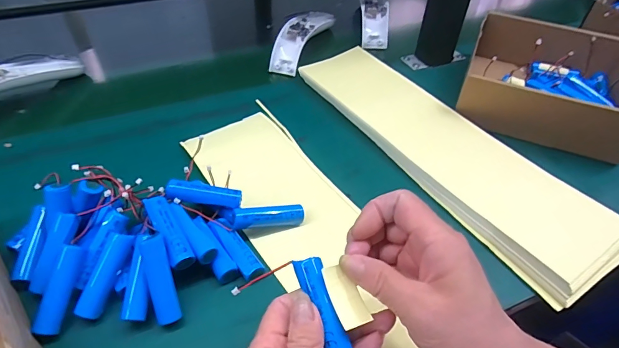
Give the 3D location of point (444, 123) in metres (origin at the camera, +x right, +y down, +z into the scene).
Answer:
(0.171, -0.064, 0.493)

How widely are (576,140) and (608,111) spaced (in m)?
0.043

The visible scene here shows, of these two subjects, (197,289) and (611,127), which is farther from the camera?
(611,127)

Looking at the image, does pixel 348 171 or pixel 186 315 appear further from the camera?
pixel 348 171

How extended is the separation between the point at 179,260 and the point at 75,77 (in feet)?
1.353

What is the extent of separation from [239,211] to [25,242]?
0.586 ft

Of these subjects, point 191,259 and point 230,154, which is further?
point 230,154

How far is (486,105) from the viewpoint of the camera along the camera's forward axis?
18.17 inches

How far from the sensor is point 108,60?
5.539ft

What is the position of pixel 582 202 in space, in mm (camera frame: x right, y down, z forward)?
(275, 29, 392)

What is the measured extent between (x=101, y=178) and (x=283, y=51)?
0.344m

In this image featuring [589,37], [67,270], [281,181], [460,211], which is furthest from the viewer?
[589,37]

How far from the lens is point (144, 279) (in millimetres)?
301

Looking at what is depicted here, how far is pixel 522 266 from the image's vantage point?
34.7cm

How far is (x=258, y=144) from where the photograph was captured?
0.456 m

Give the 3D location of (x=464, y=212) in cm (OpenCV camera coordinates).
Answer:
(15.2, 3.8, 38.3)

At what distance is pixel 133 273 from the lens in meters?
0.305

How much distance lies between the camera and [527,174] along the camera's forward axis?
0.432 metres

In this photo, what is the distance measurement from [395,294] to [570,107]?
348 mm

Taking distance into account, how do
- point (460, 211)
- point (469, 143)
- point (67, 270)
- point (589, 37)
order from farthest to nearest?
point (589, 37) → point (469, 143) → point (460, 211) → point (67, 270)

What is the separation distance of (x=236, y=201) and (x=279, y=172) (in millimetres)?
87

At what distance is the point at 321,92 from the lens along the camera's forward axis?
20.29 inches

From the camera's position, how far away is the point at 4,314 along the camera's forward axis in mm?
253
